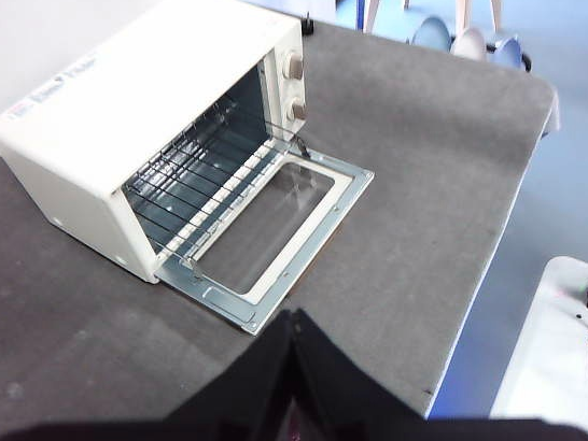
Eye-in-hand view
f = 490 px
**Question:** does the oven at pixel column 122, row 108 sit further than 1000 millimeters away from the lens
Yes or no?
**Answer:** No.

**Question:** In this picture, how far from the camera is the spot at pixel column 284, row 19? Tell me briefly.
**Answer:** It's roughly 655 millimeters from the lens.

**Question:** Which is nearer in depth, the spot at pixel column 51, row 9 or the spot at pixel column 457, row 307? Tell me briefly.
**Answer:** Looks like the spot at pixel column 457, row 307.

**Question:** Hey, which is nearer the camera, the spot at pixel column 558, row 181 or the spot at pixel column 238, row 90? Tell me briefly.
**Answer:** The spot at pixel column 238, row 90.

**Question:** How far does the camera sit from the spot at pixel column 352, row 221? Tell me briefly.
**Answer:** It's 702 millimeters away.

